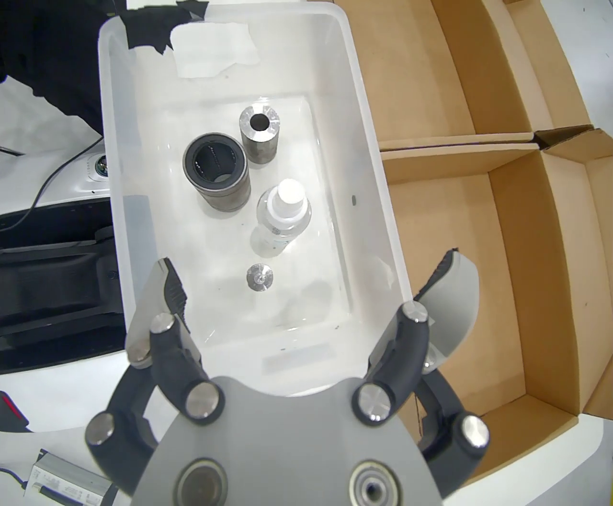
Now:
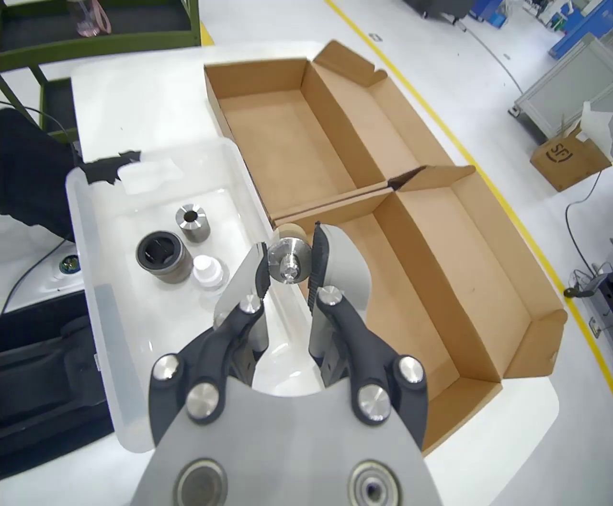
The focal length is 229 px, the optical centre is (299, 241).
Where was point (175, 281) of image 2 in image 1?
[226, 209]
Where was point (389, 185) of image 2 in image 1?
[534, 139]
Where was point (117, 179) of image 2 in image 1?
[168, 47]
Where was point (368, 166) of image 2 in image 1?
[508, 105]
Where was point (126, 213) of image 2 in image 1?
[174, 107]
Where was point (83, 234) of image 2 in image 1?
[114, 119]
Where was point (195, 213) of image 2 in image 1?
[266, 119]
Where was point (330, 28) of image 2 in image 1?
out of view
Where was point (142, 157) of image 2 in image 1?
[208, 14]
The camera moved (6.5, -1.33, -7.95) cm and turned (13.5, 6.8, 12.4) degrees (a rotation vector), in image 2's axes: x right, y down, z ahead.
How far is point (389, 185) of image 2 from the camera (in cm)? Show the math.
Match in image 1: (534, 139)
Lens distortion: too large to triangulate
Depth by eye ≈ 36.9 cm
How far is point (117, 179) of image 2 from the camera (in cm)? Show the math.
Match in image 1: (168, 47)
Lens distortion: too large to triangulate
Depth by eye ≈ 27.4 cm
